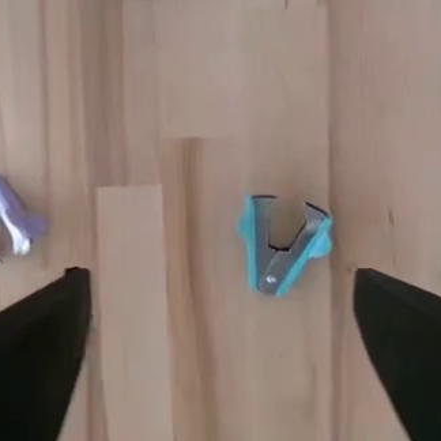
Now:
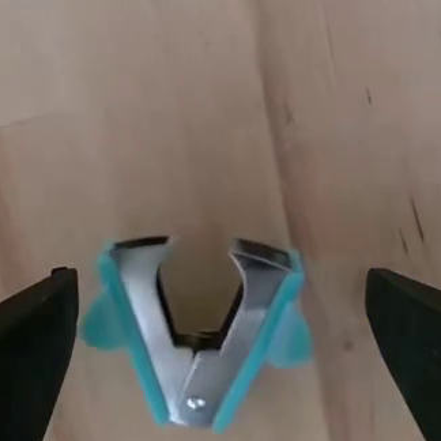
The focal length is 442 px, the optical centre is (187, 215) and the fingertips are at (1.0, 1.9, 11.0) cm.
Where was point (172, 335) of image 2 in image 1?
[268, 243]
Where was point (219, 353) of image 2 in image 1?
[287, 253]
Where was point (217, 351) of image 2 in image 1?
[286, 252]
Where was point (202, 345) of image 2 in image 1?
[280, 249]
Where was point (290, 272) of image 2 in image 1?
[328, 217]
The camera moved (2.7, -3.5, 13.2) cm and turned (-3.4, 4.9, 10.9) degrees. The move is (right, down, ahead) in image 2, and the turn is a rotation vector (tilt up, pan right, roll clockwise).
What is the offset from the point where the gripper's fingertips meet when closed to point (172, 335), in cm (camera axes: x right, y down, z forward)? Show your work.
In image 1: (268, 243)
Lens distortion: small
With the camera's turn undone = (268, 243) rotated by (3.4, -4.9, -10.9) degrees = (231, 205)
Parallax in y = 205 - 335 = -130 px
Pixels from centre = 205 - 215 = -10 px
Depth = (focal length * move down - pixels from centre * move ahead) / parallax = (442 * (-3.5) - (-10) * 13.2) / (-130) = (-1547 - (-132)) / (-130) = -1415 / (-130) = 10.9 cm
Right of the camera = (x - centre x) * depth / focal length = (172 - 187) * 10.9 / 442 = -0.4 cm
Down from the camera = (y - centre y) * depth / focal length = (335 - 215) * 10.9 / 442 = 3.0 cm
From the fingertips = (right, down, depth) - fingertips = (-0.4, 3.0, 10.9) - (1.0, 1.9, 11.0) = (-1.4, 1.1, -0.1) cm
Between the fingers? yes
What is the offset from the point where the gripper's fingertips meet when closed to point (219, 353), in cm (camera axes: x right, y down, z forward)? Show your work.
In image 1: (287, 253)
Lens distortion: small
With the camera's turn undone = (287, 253) rotated by (3.4, -4.9, -10.9) degrees = (251, 211)
Parallax in y = 211 - 353 = -142 px
Pixels from centre = 211 - 215 = -4 px
Depth = (focal length * move down - pixels from centre * move ahead) / parallax = (442 * (-3.5) - (-4) * 13.2) / (-142) = (-1547 - (-52.8)) / (-142) = -1494.2 / (-142) = 10.5 cm
Right of the camera = (x - centre x) * depth / focal length = (219 - 187) * 10.5 / 442 = 0.8 cm
Down from the camera = (y - centre y) * depth / focal length = (353 - 215) * 10.5 / 442 = 3.3 cm
From the fingertips = (right, down, depth) - fingertips = (0.8, 3.3, 10.5) - (1.0, 1.9, 11.0) = (-0.2, 1.4, -0.5) cm
Between the fingers? maybe
